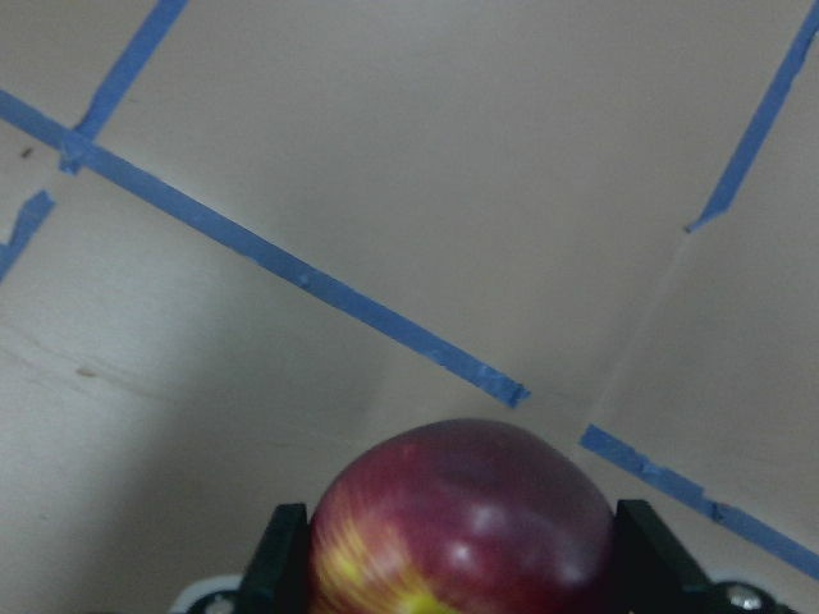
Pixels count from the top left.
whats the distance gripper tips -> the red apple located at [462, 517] roughly 0.026 m
